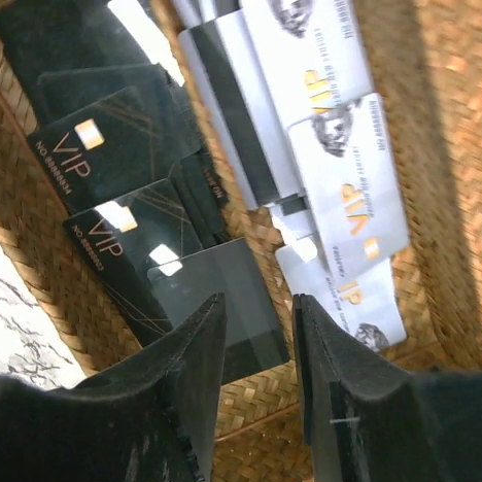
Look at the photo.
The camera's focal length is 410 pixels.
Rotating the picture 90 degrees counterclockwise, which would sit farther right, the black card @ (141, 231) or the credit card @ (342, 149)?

The black card

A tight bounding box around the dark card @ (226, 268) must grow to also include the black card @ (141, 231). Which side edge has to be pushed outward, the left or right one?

Left

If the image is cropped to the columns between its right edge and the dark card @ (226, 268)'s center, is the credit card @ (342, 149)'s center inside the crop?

Yes

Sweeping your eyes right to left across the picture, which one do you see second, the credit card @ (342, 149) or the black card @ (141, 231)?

The black card

